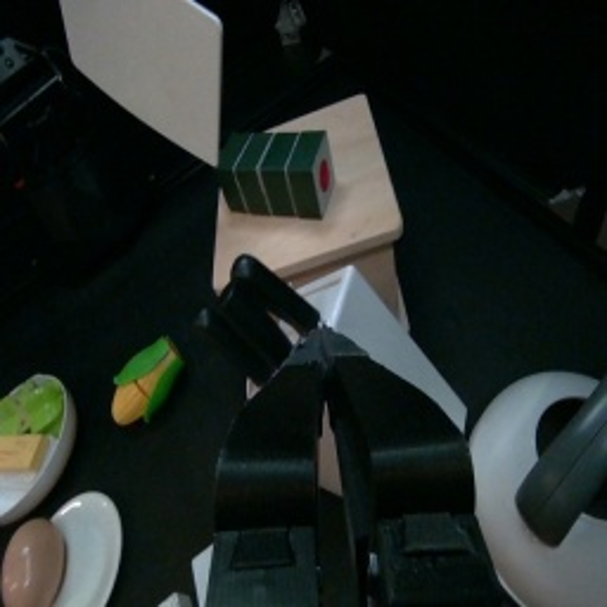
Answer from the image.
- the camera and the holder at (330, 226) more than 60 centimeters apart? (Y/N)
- N
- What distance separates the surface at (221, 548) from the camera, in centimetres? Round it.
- ~7 centimeters
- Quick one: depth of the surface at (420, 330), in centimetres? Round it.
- ~36 centimeters
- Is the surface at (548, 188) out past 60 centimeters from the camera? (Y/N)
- N
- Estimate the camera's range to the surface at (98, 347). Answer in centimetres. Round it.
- ~48 centimeters
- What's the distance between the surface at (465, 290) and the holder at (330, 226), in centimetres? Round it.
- ~16 centimeters
